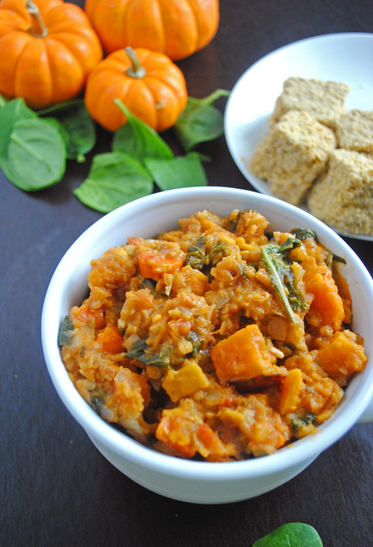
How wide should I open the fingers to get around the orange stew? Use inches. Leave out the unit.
4.4
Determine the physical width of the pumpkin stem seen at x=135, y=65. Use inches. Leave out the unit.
0.4
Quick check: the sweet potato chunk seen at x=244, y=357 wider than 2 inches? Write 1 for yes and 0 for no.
0
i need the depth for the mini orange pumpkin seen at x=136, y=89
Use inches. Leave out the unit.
15.1
